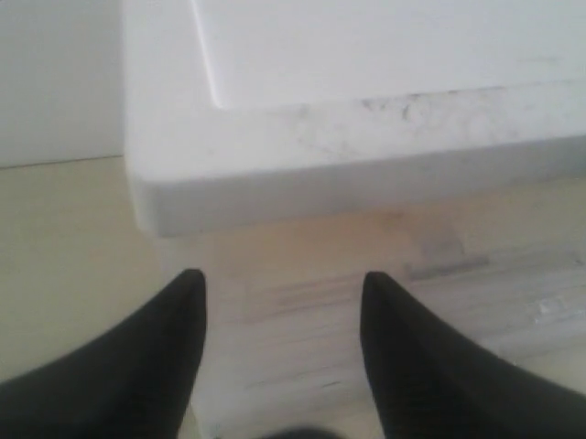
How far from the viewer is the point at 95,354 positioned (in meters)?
0.072

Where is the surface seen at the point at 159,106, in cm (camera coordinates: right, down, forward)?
(-2.9, -2.1, 10.1)

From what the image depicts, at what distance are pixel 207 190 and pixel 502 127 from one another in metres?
0.071

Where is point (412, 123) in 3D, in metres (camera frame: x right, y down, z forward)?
(0.028, -0.018, 0.105)

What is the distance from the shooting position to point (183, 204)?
0.306 feet

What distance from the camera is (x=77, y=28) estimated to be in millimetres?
302

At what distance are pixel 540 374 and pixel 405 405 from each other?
273 mm

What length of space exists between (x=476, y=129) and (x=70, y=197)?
1.148 ft

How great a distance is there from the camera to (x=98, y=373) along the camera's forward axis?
65mm

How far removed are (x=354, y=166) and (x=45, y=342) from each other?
0.284 metres

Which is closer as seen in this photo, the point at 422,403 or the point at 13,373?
the point at 422,403

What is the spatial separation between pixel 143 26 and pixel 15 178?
0.325 meters

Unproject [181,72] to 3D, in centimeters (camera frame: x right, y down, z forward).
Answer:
(-2.7, -3.1, 11.1)

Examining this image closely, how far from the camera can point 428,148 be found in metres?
0.102

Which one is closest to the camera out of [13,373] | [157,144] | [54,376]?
[54,376]

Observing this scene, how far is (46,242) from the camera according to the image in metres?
0.345

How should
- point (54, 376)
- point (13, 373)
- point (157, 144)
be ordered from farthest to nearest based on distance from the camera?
point (13, 373) > point (157, 144) > point (54, 376)

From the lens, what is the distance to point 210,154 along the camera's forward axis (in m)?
0.093

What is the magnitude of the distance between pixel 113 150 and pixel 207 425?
0.243 meters

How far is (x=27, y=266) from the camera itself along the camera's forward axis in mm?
331

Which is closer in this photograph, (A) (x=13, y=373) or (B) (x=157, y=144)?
(B) (x=157, y=144)

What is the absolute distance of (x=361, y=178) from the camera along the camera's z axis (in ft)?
0.334
